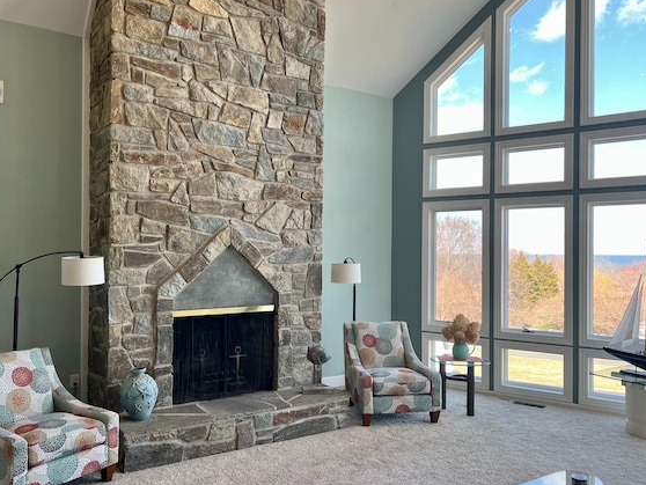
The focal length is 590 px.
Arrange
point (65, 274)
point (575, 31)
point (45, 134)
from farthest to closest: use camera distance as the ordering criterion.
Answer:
point (575, 31) → point (45, 134) → point (65, 274)

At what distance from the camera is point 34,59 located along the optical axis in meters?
5.12

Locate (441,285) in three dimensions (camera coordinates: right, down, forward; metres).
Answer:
(1.44, 0.52, 7.23)

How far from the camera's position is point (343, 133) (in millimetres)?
7094

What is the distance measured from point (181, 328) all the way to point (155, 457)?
1176 mm

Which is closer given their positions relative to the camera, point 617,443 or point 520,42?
point 617,443

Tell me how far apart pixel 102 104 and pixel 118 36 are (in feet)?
1.93

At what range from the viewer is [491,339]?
6.76 m

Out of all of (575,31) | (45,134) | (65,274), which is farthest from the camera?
(575,31)

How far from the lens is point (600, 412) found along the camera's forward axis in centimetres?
607

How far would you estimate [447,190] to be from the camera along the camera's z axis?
715 centimetres

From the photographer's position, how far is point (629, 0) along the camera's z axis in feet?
20.0

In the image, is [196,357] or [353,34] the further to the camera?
[353,34]

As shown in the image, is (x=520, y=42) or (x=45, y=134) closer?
(x=45, y=134)

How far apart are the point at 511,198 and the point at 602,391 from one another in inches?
88.2

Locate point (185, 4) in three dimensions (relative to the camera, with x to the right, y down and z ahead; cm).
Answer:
(-118, -205, 507)

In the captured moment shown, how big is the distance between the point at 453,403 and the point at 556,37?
162 inches

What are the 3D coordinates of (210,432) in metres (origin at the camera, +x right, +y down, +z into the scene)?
(-0.88, 1.49, 4.59)

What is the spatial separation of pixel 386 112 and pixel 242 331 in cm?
357

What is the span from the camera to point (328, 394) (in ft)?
18.0

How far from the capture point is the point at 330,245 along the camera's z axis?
696cm

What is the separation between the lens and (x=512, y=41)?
680 cm

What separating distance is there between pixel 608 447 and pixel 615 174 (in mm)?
2749
